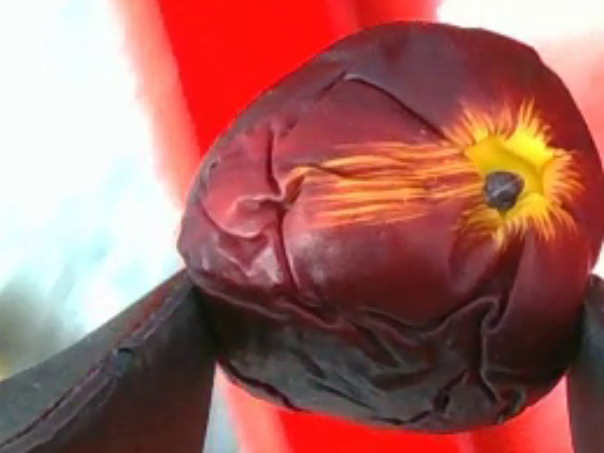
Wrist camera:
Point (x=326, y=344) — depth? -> 13cm.
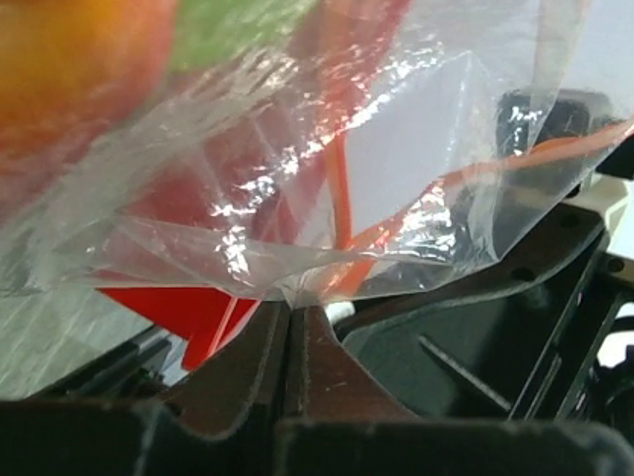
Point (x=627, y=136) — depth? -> 24cm.
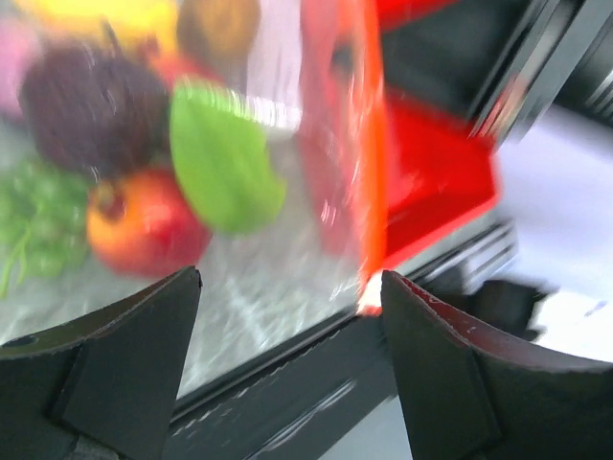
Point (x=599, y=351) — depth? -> 36cm.
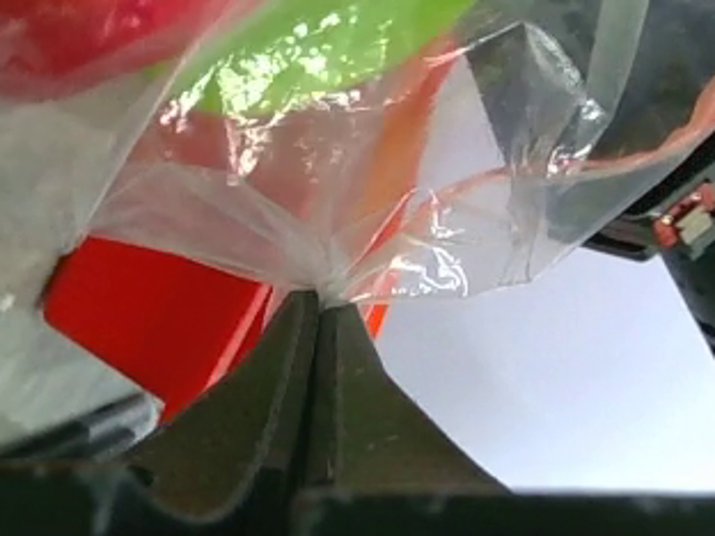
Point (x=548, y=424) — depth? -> 79cm.
